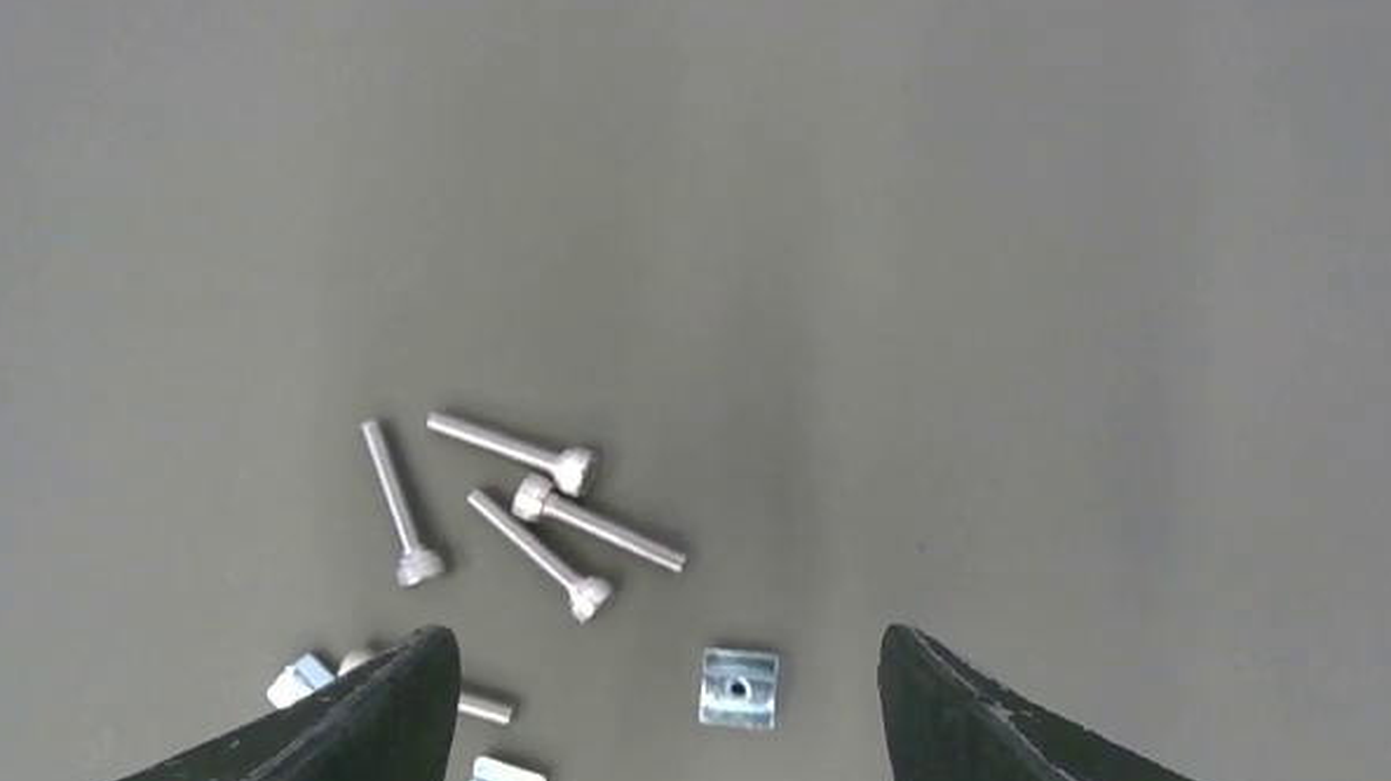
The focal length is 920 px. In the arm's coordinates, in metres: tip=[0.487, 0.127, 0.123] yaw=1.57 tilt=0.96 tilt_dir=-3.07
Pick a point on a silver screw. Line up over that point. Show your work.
Silver screw: at (587, 592)
Where the gripper would land: (709, 630)
Offset right in the image: about -0.032 m
Offset up in the image: about 0.010 m
Image right, in the arm's axes = (cos(yaw), sin(yaw)) = (cos(1.57), sin(1.57)) = (0.001, 1.000)
Image up, in the arm's axes = (-sin(yaw), cos(yaw)) = (-1.000, 0.001)
Move = offset right * image right + offset up * image up = -0.032 * (0.001, 1.000) + 0.010 * (-1.000, 0.001) = (-0.010, -0.032) m
New position = tip + move = (0.487, 0.127) + (-0.010, -0.032) = (0.477, 0.095) m
Distance to move = sqrt((-0.010)^2 + (-0.032)^2) = 0.034 m
Lined up already (within 0.02 m)? 0.034 >= 0.02, so no
